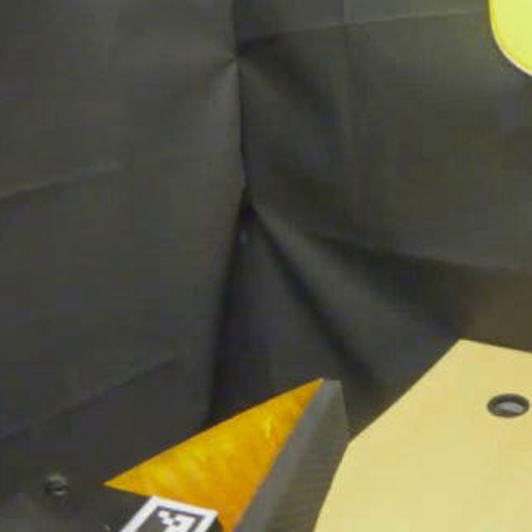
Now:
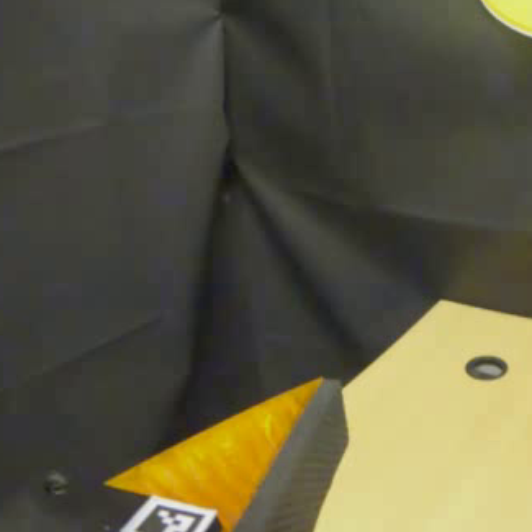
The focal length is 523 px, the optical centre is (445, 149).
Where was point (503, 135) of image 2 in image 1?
[522, 178]
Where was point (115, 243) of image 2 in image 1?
[134, 284]
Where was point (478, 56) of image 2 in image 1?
[496, 101]
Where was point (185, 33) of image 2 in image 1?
[201, 76]
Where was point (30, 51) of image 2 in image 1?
[46, 93]
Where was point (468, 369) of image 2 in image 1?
[490, 406]
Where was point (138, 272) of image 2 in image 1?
[157, 312]
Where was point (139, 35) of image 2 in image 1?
[155, 76]
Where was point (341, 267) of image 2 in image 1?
[360, 307]
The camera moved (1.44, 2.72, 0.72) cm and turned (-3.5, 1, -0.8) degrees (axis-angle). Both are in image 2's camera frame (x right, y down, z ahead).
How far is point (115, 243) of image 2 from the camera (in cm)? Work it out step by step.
Match in image 1: (134, 284)
Lens distortion: too large to triangulate
Estimated depth ≈ 74.9 cm
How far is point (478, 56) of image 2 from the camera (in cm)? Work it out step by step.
Match in image 1: (496, 101)
Lens distortion: too large to triangulate
Estimated depth ≈ 74.1 cm
